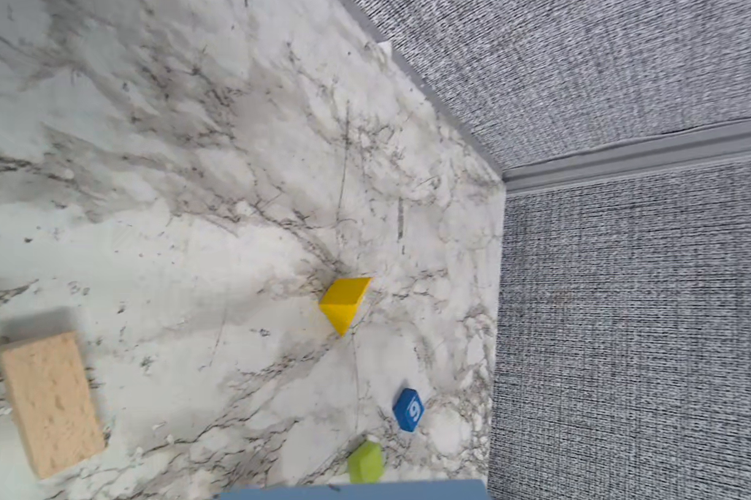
**Work out whether the small bare-wood block at <56, 419> or the lime green block at <367, 468> is the more distant one.**
lime green block

**what's the real distance the lime green block at <367, 468> to the small bare-wood block at <56, 419>
(in cm) Round it. Number only.**
25

**Please tell me how long the small bare-wood block at <56, 419> is. (in cm) Round it. Number only.**
6

